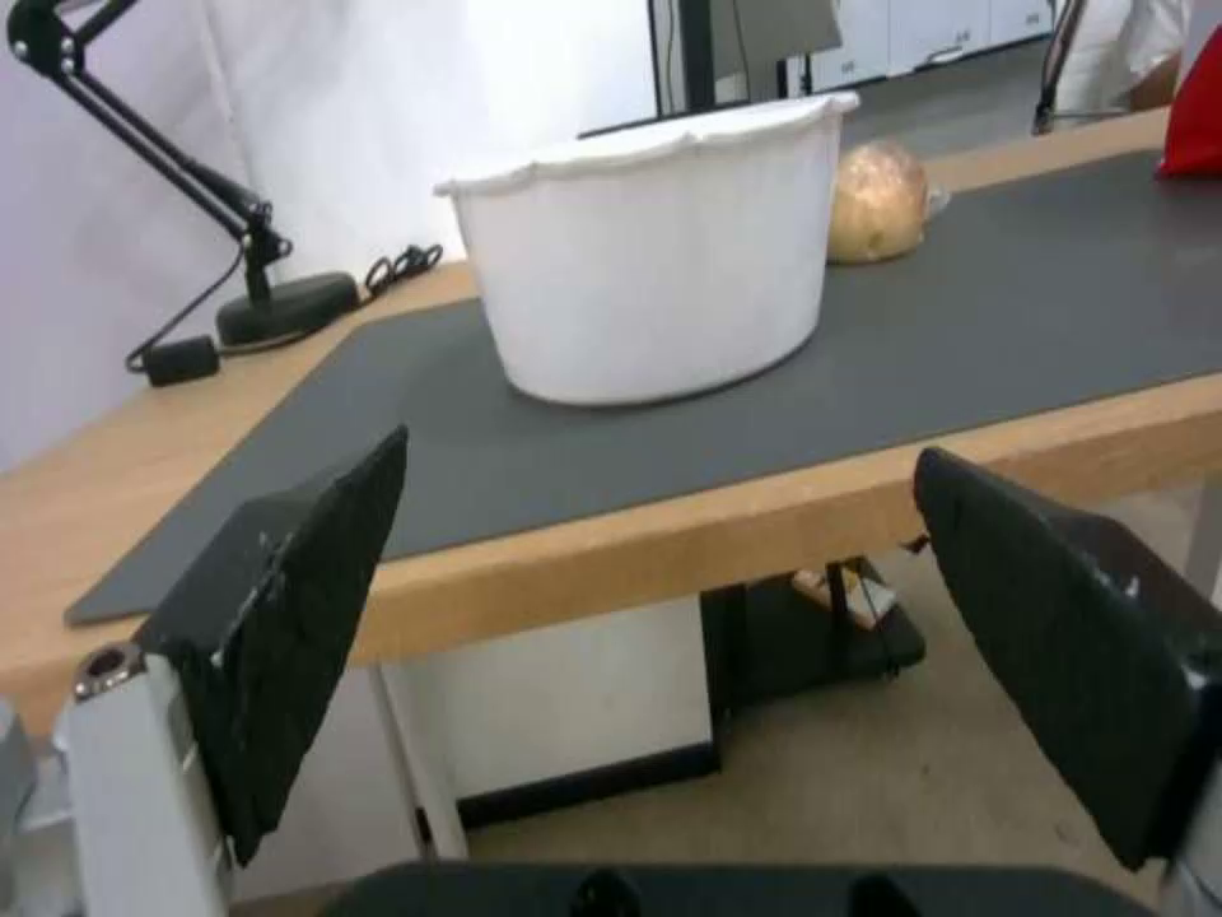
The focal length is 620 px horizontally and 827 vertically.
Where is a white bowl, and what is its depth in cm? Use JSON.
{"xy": [647, 259], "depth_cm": 27.8}
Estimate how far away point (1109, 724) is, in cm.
7.8
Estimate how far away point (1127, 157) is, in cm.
60.2
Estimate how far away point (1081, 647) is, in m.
0.082
